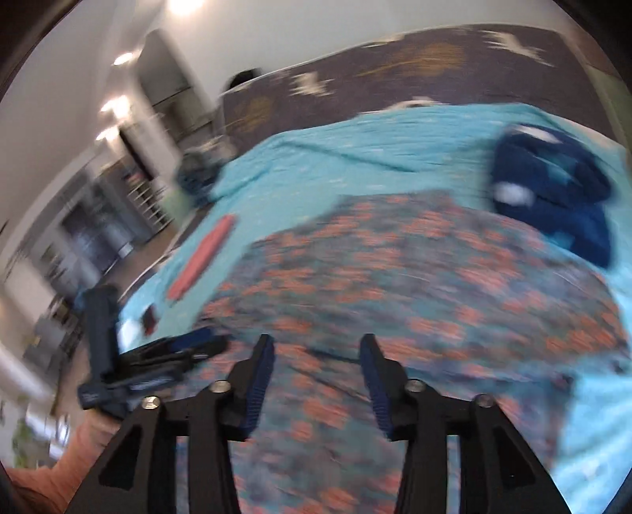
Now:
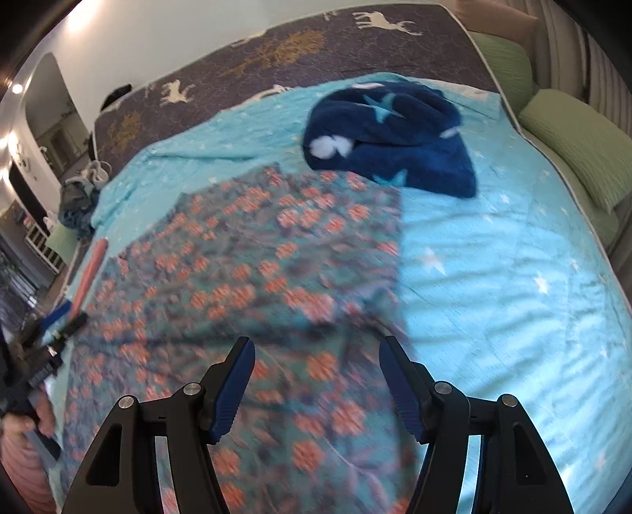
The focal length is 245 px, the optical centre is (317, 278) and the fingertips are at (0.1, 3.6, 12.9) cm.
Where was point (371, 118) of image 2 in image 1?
[548, 176]
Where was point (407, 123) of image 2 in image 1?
[580, 191]
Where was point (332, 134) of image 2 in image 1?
[521, 183]
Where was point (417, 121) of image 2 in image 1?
[587, 191]
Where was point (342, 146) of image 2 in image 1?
[528, 198]
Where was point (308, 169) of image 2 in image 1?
[490, 210]
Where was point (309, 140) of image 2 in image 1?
[495, 181]
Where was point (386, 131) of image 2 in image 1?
[562, 193]
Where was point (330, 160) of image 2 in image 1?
[516, 208]
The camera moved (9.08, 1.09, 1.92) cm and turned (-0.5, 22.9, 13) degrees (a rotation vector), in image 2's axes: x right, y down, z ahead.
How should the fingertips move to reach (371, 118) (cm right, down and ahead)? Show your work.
Match in image 1: (548, 176)
Lens distortion: too large to triangulate
Estimated depth: about 21.5 cm
Right of the camera: about 5.8 cm
Down from the camera: about -16.9 cm
From the fingertips = (right, down, depth) - fingertips = (5.8, -16.9, 21.5) - (0.1, 3.6, 12.9) = (5.7, -20.5, 8.6) cm
Between the fingers? no
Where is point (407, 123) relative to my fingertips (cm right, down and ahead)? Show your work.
Match in image 1: (580, 191)
Lens distortion: too large to triangulate
Estimated depth: about 20.7 cm
Right of the camera: about 9.4 cm
Down from the camera: about -16.3 cm
From the fingertips = (right, down, depth) - fingertips = (9.4, -16.3, 20.7) - (0.1, 3.6, 12.9) = (9.3, -19.9, 7.8) cm
Between the fingers? no
